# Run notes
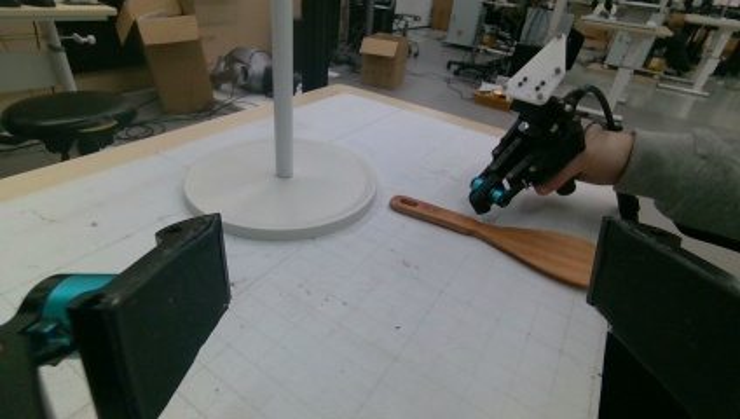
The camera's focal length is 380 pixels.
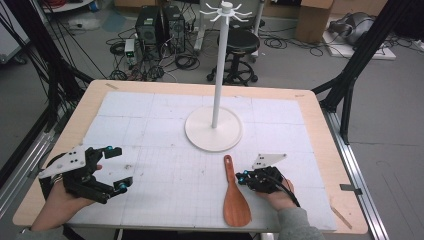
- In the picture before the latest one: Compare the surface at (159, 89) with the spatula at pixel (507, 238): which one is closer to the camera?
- The spatula at pixel (507, 238).
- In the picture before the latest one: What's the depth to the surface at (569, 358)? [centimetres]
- 27.0 cm.
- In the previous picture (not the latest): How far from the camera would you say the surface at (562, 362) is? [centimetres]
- 26.7 cm.
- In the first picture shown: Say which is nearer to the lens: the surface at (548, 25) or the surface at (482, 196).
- The surface at (482, 196).
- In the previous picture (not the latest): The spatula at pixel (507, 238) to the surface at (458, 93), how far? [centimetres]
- 302.8 cm.
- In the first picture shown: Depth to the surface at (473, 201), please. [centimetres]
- 39.4 cm.
